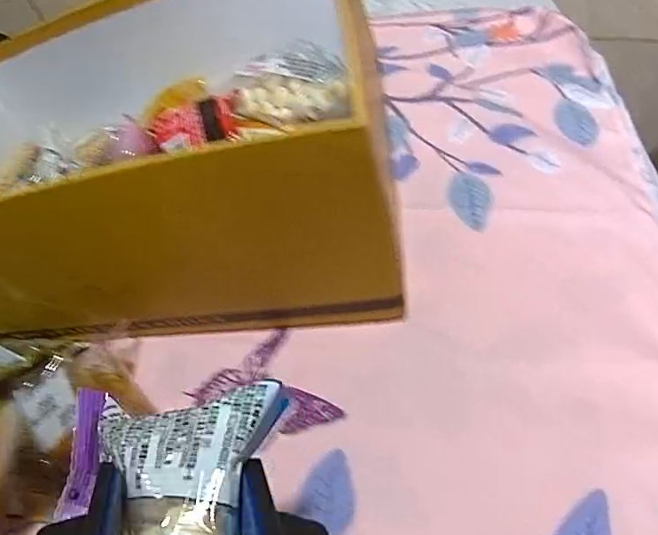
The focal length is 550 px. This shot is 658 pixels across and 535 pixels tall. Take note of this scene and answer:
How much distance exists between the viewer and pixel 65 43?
375 millimetres

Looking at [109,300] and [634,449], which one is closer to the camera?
[634,449]

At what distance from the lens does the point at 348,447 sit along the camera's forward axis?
0.234 meters

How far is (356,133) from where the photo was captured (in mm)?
178

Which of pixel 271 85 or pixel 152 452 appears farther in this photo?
pixel 271 85

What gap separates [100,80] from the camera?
0.407m

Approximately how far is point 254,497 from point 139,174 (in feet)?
0.447

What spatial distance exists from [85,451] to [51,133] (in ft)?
1.354

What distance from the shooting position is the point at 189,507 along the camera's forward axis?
11.2 cm

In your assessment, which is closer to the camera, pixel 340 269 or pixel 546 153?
pixel 340 269

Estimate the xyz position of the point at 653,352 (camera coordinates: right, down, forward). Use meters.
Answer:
(0.160, 0.033, 0.228)

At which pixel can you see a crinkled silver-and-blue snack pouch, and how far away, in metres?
(190,462), 0.119 metres

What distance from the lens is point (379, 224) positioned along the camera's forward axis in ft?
0.705

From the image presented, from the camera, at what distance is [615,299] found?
0.822 ft

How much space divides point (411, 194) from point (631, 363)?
15.6cm

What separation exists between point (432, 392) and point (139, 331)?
160 mm

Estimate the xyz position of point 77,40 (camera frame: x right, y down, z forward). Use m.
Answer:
(-0.186, -0.188, 0.374)

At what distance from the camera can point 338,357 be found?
264mm
